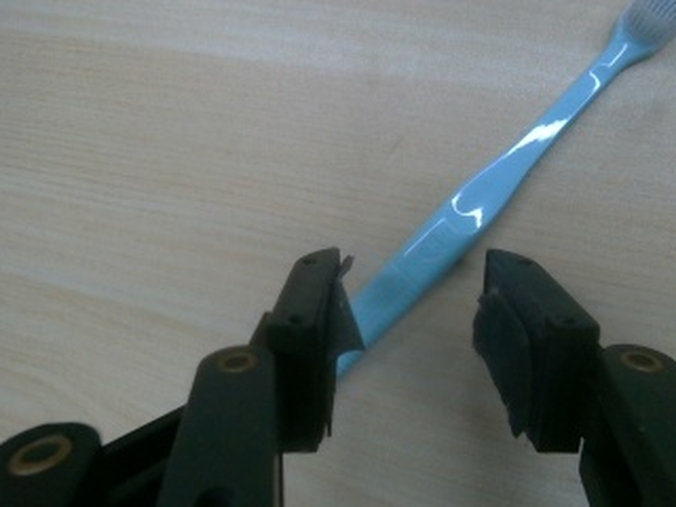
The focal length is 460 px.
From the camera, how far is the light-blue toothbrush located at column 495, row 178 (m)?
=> 0.109 metres.
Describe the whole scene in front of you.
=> Your two black gripper fingers reach in from the bottom of the view, held apart from each other. A glossy light-blue toothbrush lies diagonally on a pale wood-grain surface, its bristled head at the top right and the lower end of its handle partly behind your left finger. The rest of the surface in view is clear.
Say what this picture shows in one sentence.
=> A light-blue toothbrush lies diagonally on a pale wood-grain surface, with your black gripper fingers in the foreground.
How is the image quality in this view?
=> The image is slightly soft and grainy, with bright reflections on the shiny blue plastic.
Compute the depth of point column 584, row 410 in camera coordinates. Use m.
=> 0.069 metres.
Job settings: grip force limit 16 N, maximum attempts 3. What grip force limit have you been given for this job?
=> The grip force limit is 16 N.
